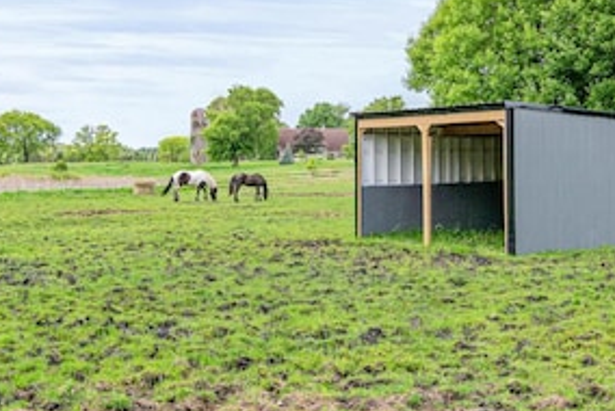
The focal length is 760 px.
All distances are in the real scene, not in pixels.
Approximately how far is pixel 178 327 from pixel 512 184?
21.2 ft

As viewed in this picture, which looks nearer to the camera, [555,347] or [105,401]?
[105,401]

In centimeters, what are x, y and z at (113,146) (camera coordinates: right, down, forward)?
(-1976, -640, 8070)

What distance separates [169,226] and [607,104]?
598 inches

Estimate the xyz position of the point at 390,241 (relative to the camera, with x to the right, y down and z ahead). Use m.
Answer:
(1.59, 0.64, 14.32)

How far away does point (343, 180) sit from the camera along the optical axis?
39.9 meters

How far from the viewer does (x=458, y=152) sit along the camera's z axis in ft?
52.7

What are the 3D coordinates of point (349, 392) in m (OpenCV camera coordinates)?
(0.31, 1.27, 5.47)

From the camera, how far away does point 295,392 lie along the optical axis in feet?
18.2

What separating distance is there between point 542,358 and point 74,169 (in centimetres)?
5180

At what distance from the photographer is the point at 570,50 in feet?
78.6

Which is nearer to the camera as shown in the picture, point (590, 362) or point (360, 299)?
point (590, 362)

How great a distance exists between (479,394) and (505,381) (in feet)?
1.12

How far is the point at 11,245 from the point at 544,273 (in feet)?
31.9

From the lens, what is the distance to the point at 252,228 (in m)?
17.1

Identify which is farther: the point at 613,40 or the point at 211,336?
the point at 613,40

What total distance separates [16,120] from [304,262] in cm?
6794

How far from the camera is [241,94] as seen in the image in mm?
67821

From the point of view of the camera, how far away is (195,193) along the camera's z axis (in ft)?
96.0

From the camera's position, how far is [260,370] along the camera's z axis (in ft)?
20.0

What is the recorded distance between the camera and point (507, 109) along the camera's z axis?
11826mm

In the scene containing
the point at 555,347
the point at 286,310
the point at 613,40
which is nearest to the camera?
the point at 555,347

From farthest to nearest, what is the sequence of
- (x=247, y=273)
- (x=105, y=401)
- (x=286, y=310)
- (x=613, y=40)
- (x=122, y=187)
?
(x=122, y=187), (x=613, y=40), (x=247, y=273), (x=286, y=310), (x=105, y=401)
